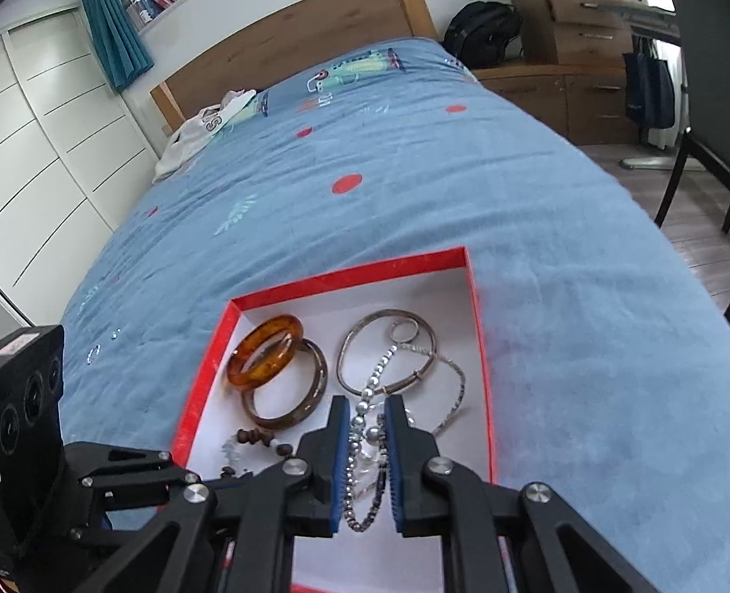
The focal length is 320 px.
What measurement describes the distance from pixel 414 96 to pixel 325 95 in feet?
1.533

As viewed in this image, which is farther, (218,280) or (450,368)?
(218,280)

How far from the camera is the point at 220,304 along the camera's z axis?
0.325m

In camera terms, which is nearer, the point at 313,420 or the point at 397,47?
the point at 313,420

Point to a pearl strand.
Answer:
(358, 439)

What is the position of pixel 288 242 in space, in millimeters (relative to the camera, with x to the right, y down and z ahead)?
(-87, -63, 358)

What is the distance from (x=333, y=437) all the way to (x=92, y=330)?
630 millimetres

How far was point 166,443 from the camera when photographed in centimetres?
21.8

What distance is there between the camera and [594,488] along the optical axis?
4.27 inches

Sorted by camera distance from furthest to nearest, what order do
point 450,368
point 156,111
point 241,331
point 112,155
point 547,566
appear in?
point 156,111, point 112,155, point 241,331, point 450,368, point 547,566

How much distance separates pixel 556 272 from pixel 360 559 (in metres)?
0.225

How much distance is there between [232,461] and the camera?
0.195 metres

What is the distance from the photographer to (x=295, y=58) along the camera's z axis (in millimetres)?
1276

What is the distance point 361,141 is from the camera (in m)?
0.521

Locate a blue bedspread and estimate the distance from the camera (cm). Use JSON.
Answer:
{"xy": [424, 176], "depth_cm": 35.5}

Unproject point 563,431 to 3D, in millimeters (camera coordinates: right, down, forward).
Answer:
(105, 69, 136)

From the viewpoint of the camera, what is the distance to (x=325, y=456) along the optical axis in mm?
82

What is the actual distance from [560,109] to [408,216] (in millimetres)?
1398

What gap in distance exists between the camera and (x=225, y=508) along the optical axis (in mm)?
61
